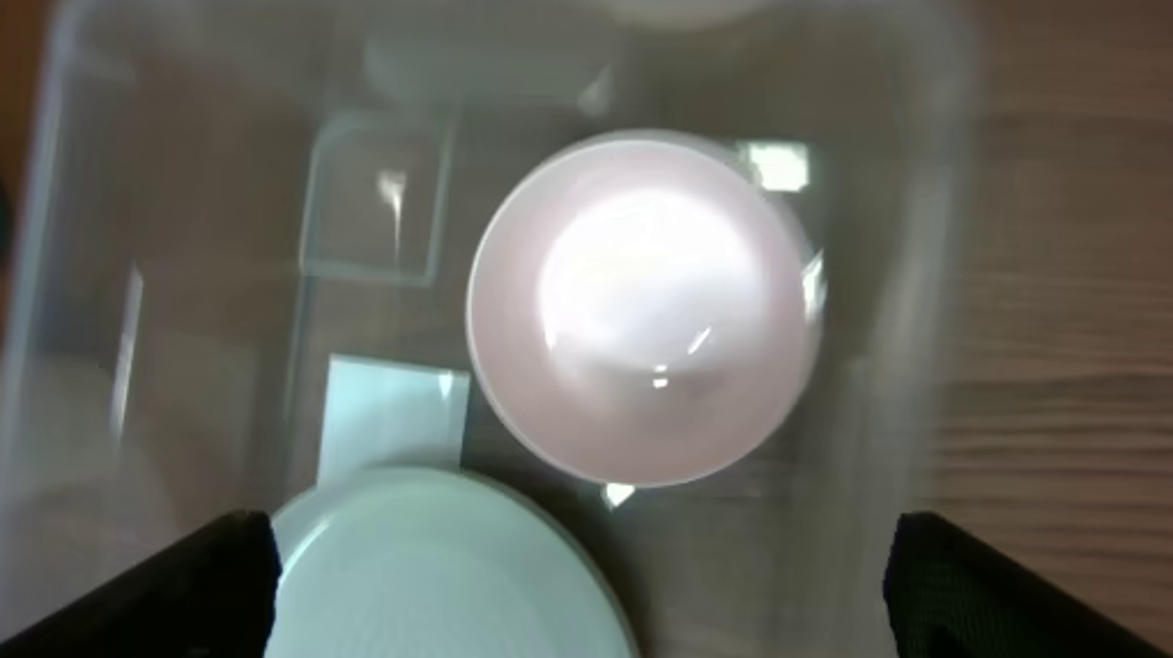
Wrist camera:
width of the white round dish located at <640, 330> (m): 0.117
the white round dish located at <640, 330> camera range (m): 0.255
